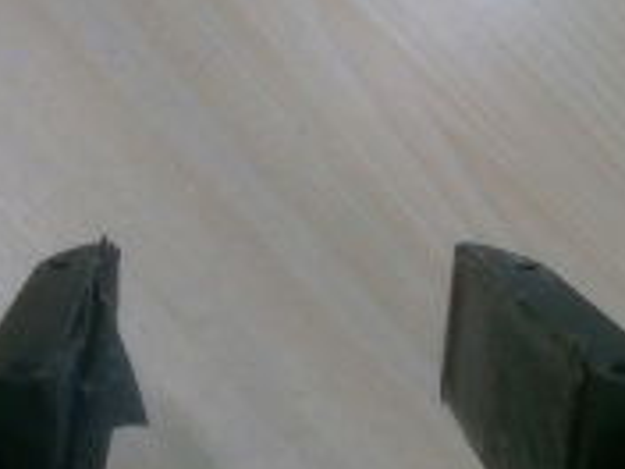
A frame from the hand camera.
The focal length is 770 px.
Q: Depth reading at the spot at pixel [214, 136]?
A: 18.3 centimeters.
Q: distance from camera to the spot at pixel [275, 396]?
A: 16.9 centimeters.
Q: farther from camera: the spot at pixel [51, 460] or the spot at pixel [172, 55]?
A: The spot at pixel [172, 55].
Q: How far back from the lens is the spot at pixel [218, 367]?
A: 16.5 centimeters.
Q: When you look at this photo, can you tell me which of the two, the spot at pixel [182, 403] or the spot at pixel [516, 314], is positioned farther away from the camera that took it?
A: The spot at pixel [182, 403].
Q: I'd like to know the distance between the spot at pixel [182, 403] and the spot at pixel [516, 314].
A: 8.8 centimeters.
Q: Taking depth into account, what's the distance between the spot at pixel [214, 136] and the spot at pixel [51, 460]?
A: 12.3 centimeters.
